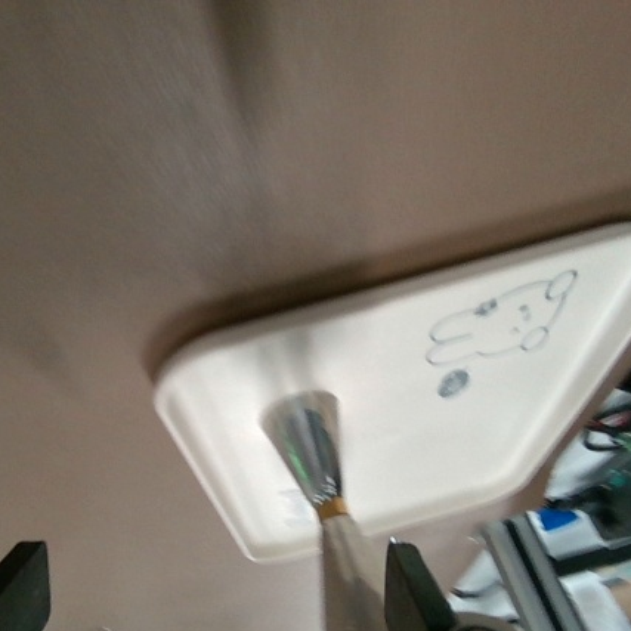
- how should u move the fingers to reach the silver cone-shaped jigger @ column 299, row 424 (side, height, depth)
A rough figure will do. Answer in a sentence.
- Shift 3 centimeters to the right, 2 centimeters up and 11 centimeters forward.
